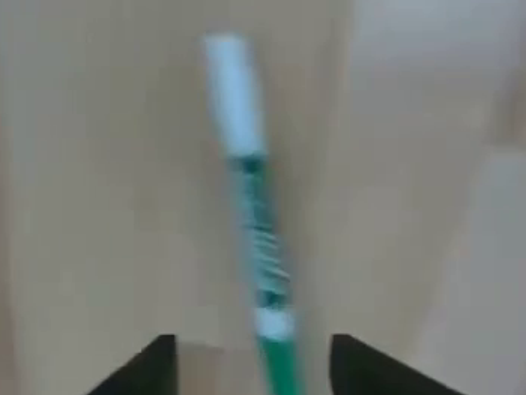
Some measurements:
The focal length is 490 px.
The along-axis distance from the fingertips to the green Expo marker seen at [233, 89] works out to 4cm.
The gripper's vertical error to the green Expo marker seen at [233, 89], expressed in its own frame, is 5cm up.
